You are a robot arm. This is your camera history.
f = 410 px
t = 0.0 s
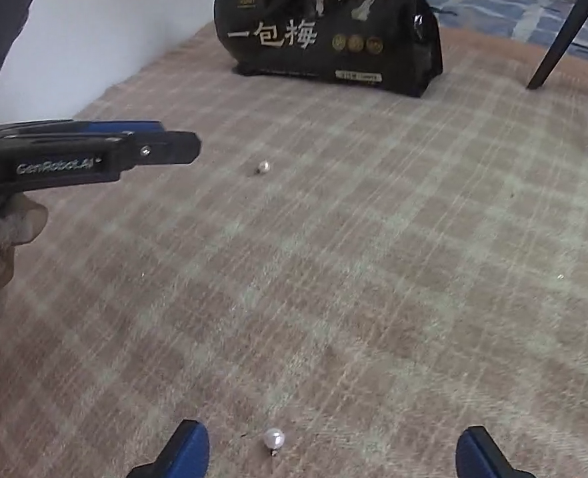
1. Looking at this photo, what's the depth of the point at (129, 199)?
Approx. 310 millimeters.
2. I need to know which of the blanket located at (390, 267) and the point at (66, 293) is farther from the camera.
The point at (66, 293).
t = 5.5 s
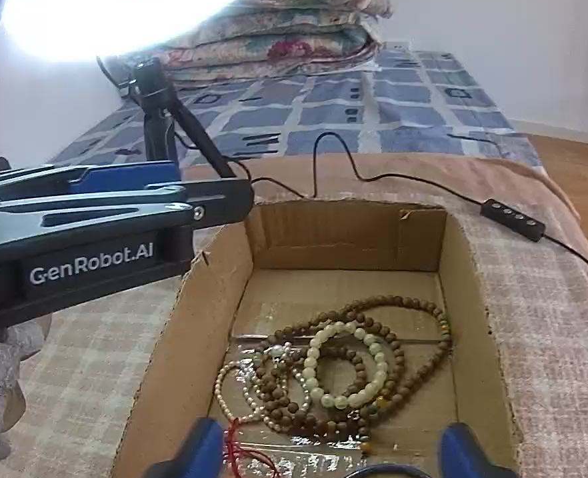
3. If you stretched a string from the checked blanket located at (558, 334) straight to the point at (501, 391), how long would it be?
Approx. 133 millimeters.
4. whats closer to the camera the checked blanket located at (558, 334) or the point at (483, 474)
The point at (483, 474).
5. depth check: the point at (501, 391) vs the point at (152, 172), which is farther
The point at (152, 172).
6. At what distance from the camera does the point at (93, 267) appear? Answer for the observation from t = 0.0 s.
Approx. 265 millimeters.
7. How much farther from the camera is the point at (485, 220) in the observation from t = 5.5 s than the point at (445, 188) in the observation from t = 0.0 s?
133 millimeters.
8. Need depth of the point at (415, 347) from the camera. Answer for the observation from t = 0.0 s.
Approx. 175 millimeters.
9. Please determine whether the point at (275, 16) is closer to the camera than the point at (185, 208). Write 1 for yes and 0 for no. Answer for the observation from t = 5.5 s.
0
